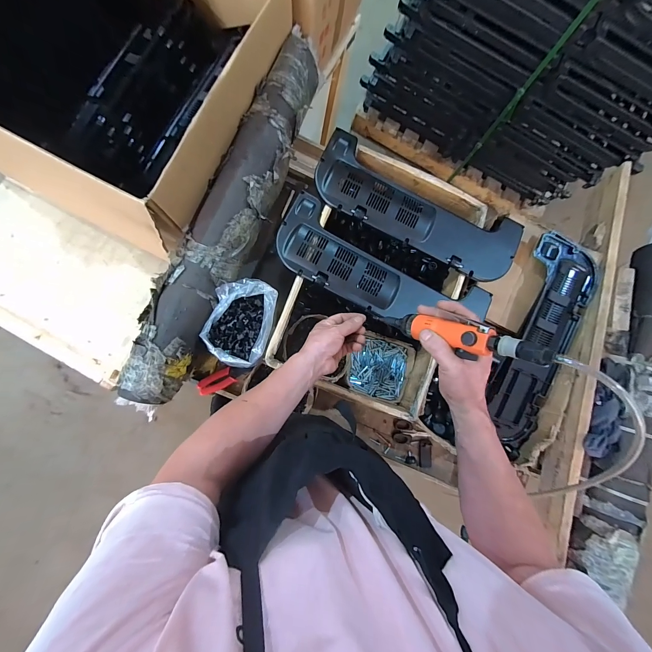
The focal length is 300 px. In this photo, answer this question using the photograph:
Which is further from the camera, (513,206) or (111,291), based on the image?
(513,206)

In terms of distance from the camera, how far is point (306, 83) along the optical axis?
67.2 centimetres

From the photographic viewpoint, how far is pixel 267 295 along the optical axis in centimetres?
63.1

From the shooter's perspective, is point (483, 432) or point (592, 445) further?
point (592, 445)

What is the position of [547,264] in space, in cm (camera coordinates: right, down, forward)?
(52.0, -14.5, 71.6)

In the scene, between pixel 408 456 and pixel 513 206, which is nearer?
pixel 408 456

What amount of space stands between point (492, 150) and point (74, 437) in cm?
246.1

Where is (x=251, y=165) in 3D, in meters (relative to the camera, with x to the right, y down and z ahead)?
(-0.156, -0.337, 0.617)

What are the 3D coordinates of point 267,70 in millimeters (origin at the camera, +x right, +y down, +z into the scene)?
(-128, -555, 638)

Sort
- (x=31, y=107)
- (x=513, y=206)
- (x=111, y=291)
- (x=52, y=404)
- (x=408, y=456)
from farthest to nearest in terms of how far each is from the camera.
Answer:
1. (x=513, y=206)
2. (x=52, y=404)
3. (x=408, y=456)
4. (x=111, y=291)
5. (x=31, y=107)

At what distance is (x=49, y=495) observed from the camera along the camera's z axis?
1293mm

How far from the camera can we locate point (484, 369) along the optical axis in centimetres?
43.0

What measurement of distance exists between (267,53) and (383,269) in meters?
0.516

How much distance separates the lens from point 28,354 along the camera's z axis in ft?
4.637

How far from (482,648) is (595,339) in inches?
29.31

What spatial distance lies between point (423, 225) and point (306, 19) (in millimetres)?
512

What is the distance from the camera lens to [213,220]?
604mm

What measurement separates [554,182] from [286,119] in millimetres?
1440

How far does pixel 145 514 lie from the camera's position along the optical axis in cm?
28.3

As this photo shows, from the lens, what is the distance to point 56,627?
0.200m

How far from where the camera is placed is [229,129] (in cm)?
62.2

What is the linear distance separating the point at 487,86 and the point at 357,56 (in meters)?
1.179

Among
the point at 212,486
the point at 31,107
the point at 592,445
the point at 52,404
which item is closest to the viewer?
the point at 212,486
